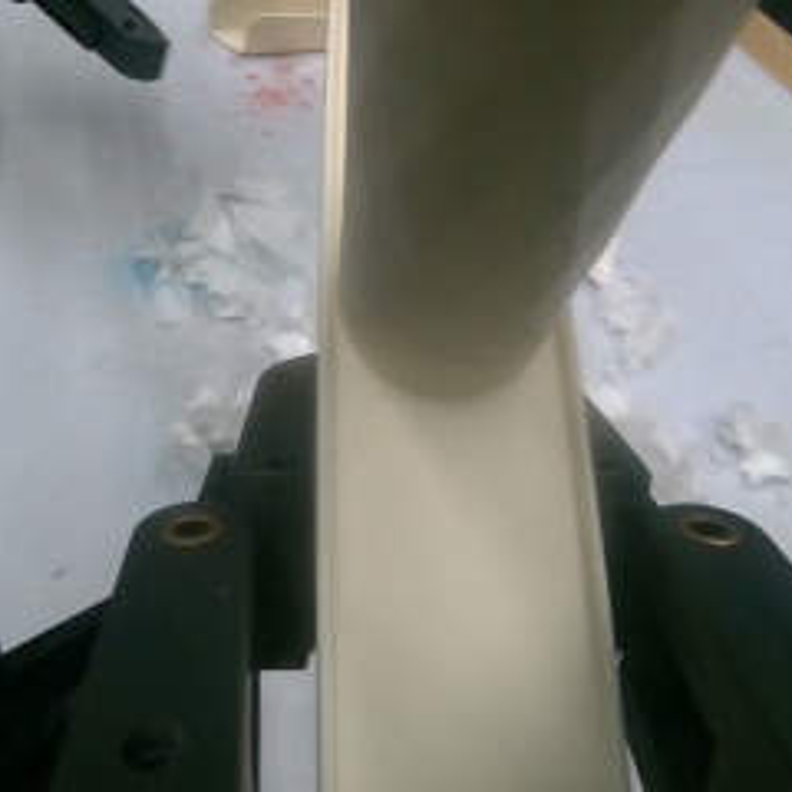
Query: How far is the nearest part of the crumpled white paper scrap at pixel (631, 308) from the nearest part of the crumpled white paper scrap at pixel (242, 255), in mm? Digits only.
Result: 124
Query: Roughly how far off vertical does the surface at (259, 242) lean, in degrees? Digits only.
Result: 89
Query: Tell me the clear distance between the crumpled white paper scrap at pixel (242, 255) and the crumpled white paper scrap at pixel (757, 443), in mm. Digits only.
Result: 169
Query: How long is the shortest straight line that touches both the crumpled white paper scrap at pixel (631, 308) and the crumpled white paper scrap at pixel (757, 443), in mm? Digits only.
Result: 35
